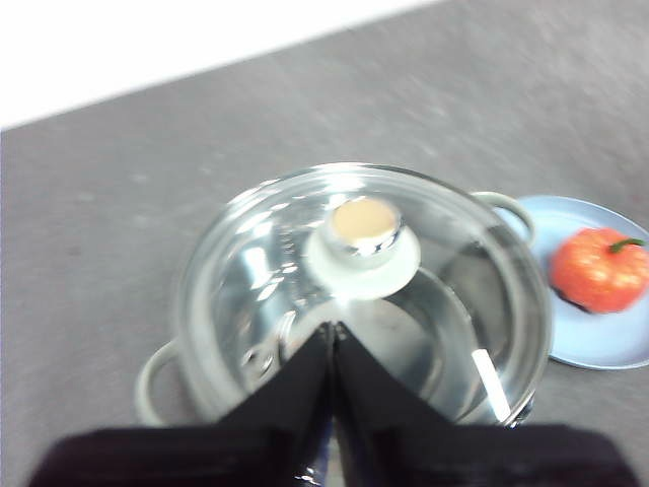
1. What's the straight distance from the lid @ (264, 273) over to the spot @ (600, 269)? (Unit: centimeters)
I'd say 29.4 centimetres.
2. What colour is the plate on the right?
Light blue.
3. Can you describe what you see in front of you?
A pot with a clear lid and two side handles sits on a dark grey surface, with my dark gripper in the foreground. To its right is a plate holding a round, reddish-orange item with a green stem.
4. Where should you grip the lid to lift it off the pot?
By the knob on top.
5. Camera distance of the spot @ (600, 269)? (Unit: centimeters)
It's roughly 40.7 centimetres from the lens.
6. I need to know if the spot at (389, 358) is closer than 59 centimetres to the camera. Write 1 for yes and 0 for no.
1
